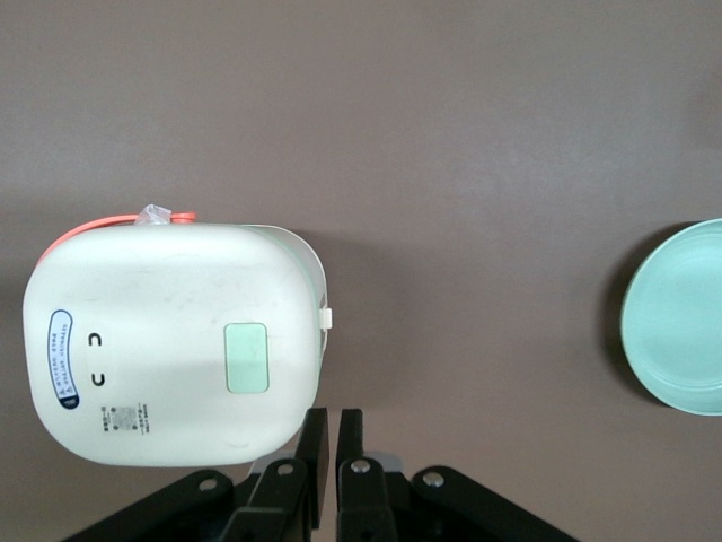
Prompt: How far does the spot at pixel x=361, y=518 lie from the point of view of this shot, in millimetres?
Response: 81

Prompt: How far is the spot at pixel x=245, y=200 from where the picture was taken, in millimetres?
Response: 438

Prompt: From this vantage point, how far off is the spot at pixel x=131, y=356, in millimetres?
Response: 265

